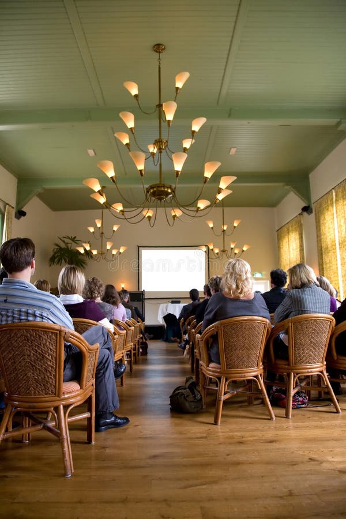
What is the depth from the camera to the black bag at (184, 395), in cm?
259.8
